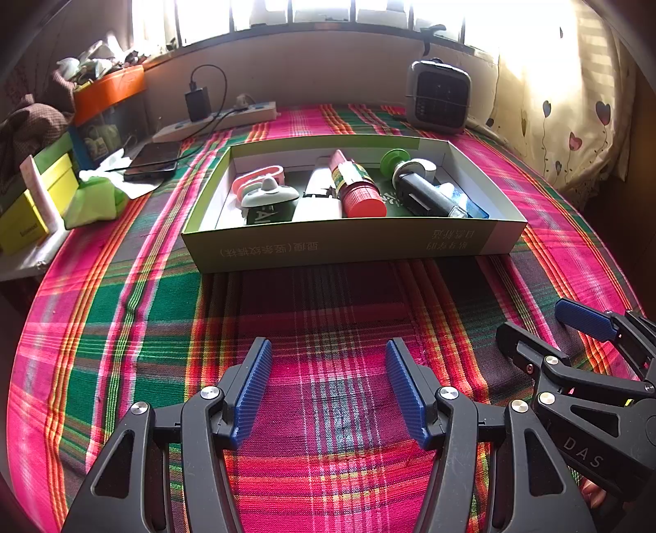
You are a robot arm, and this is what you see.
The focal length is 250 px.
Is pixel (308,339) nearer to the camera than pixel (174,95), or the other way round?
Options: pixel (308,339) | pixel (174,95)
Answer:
pixel (308,339)
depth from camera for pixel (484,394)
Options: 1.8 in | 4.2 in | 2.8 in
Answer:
4.2 in
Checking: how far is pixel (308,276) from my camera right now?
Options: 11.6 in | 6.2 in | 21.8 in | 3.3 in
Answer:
6.2 in
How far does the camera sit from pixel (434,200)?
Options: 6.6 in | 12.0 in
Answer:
6.6 in
